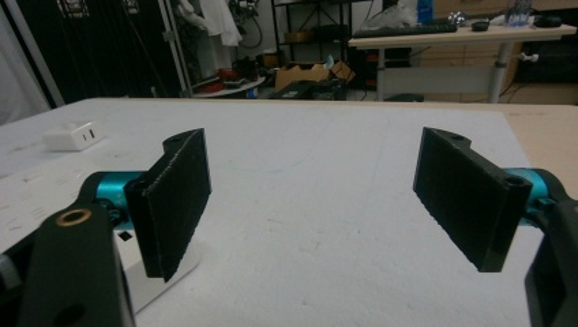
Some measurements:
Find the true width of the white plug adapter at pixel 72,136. Roughly 4 cm
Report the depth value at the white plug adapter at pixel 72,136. Roughly 38 cm
